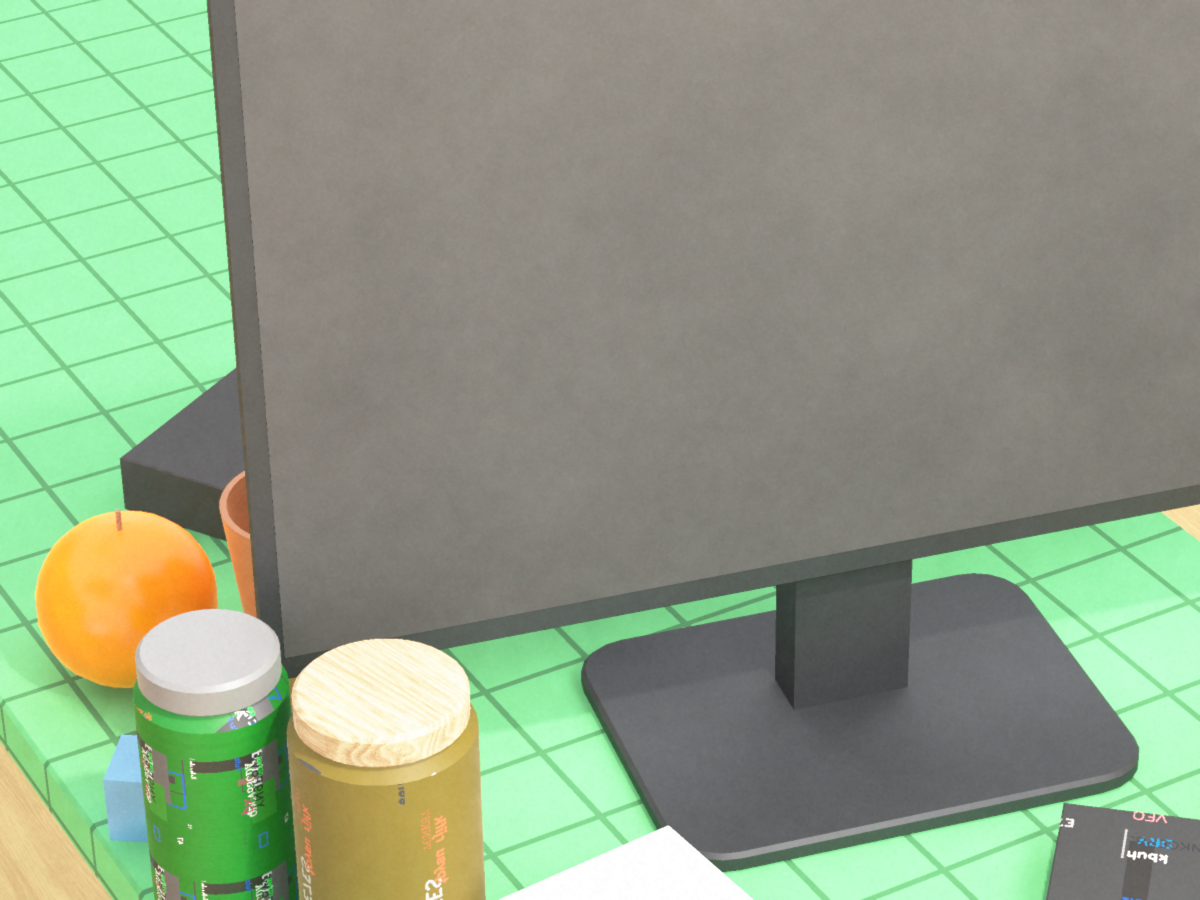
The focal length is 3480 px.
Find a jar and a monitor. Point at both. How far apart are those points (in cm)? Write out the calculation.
Jar: pixel (215, 758), depth ~ 139.6 cm
Monitor: pixel (721, 365), depth ~ 144.6 cm
Difference in the image plane ~ 25.9 cm
Depth difference = 144.6 - 139.6 = 5.0 cm
Distance = sqrt(difference in the image plane**2 + depth difference**2) = sqrt(25.9**2 + 5.0**2) = 26.4 cm
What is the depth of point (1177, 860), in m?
1.439
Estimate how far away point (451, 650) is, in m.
1.627
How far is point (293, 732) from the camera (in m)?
1.384
